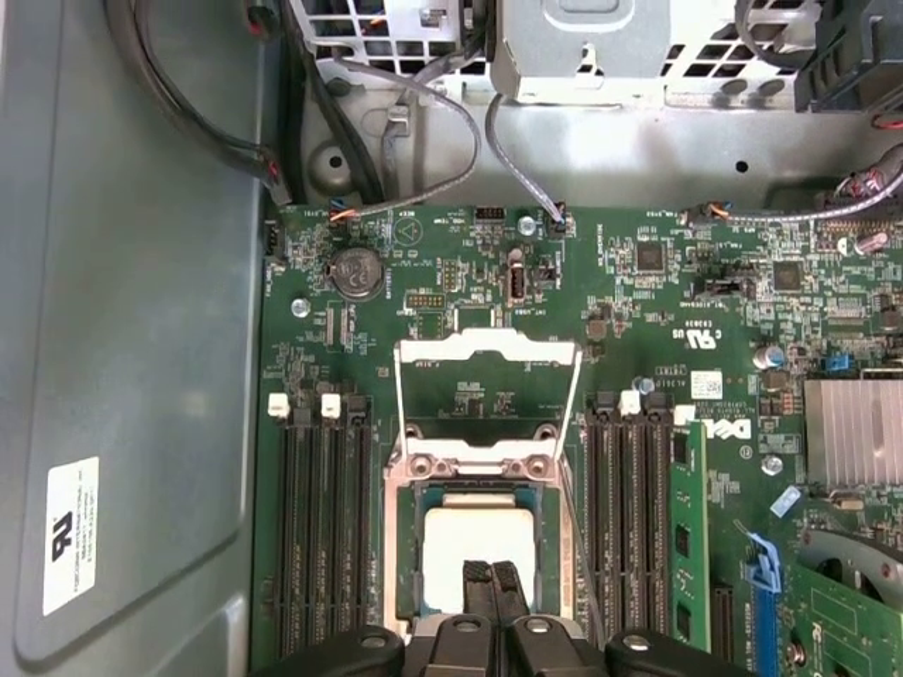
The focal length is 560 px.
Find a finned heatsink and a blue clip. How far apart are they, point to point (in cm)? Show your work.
Finned heatsink: pixel (852, 429), depth ≈ 21.7 cm
Blue clip: pixel (764, 570), depth ≈ 21.3 cm
Gap across the image ≈ 6.5 cm
Depth gap = 21.7 - 21.3 = 0.4 cm
Straight-line distance = sqrt(gap across the image^2 + depth gap^2) = sqrt(6.5^2 + 0.4^2) = 6.5 cm
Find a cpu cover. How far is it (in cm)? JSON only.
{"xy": [487, 344], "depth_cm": 17.8}
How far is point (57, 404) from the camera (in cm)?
11.6
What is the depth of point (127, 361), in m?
0.142
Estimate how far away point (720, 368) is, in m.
0.231
